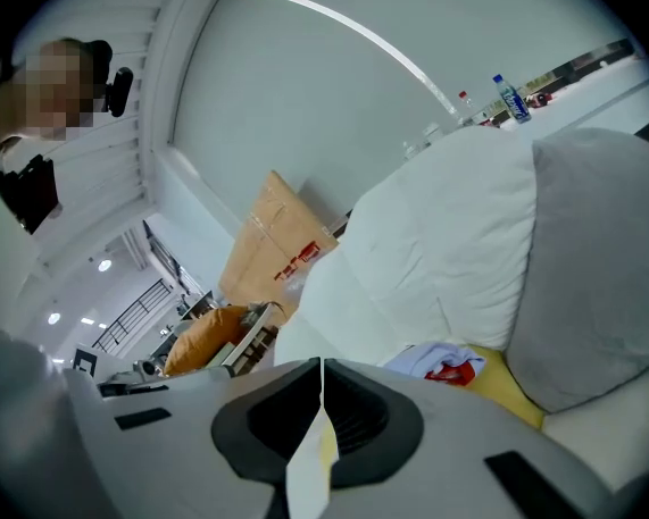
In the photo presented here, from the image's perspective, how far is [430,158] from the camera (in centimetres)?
27.8

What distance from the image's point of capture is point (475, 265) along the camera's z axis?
21.3 cm

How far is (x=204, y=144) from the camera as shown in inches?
54.64

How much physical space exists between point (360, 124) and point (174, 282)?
23.679ft

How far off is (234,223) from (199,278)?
81.90 inches

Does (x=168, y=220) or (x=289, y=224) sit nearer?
(x=289, y=224)

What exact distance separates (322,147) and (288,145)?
272 mm

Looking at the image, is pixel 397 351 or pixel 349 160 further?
pixel 349 160

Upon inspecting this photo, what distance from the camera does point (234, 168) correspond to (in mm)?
1416

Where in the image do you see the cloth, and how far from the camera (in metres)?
[446, 365], 0.218 metres

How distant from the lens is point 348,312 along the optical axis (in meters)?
0.458

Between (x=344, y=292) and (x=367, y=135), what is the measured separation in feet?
3.136

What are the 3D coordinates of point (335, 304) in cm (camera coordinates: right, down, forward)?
(3.4, 13.2, 48.4)

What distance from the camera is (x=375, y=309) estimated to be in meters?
0.425

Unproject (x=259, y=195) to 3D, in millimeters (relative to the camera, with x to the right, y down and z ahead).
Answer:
(-468, -469, 1166)

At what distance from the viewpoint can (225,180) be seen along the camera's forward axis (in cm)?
154.3

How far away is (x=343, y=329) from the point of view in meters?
0.456

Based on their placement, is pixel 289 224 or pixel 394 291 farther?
pixel 289 224
